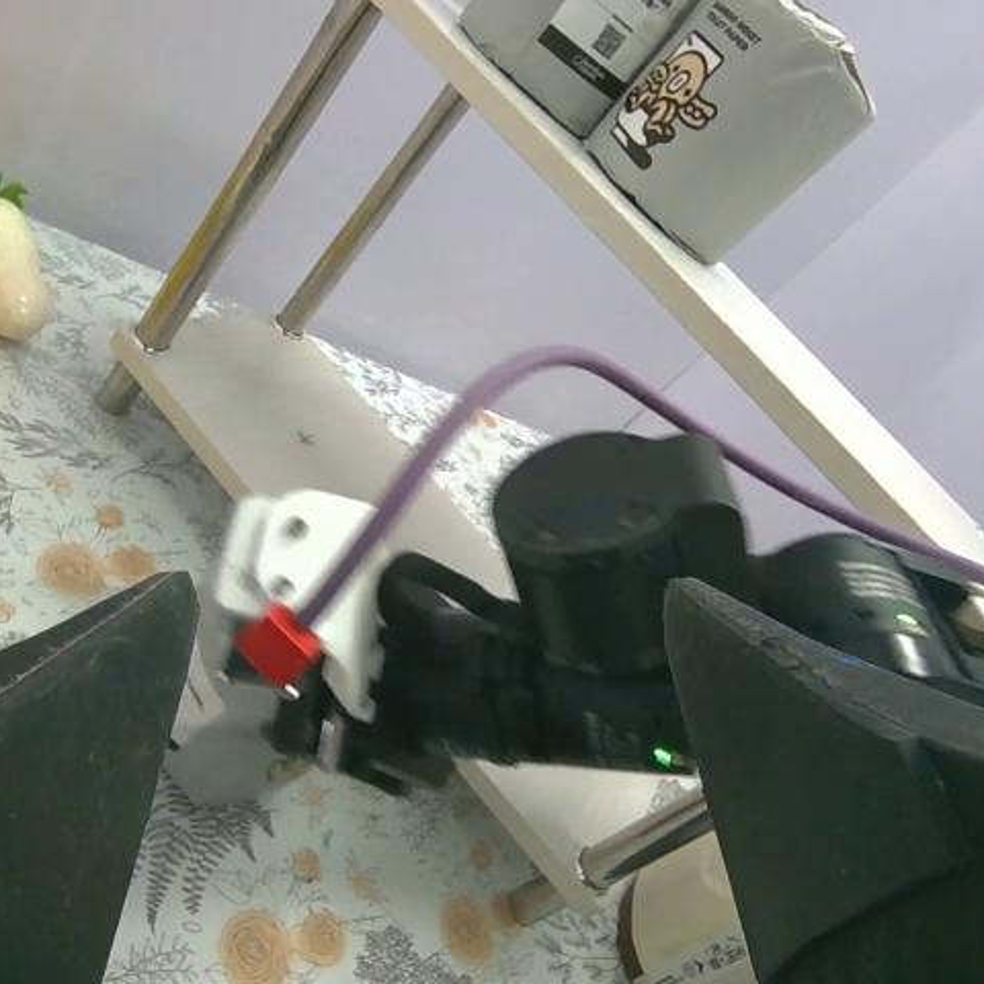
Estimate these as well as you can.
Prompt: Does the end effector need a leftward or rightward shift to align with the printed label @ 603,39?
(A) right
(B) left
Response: A

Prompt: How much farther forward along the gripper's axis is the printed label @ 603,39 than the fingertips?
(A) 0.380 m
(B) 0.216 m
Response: A

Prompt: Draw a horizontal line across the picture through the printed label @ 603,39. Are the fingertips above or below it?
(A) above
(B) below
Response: B

